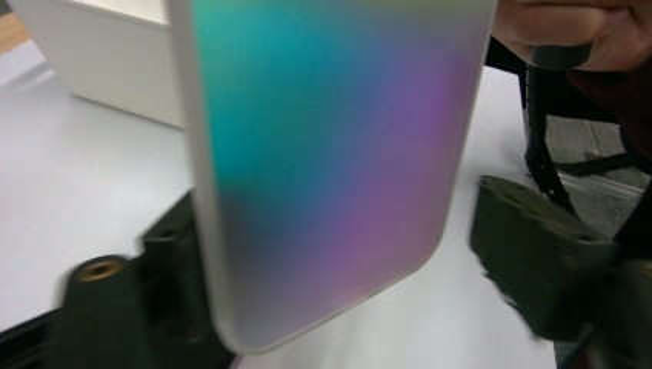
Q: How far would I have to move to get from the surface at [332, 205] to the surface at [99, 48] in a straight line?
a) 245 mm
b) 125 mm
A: a
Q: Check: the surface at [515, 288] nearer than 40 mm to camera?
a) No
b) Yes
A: a
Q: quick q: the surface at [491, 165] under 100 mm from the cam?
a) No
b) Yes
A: a
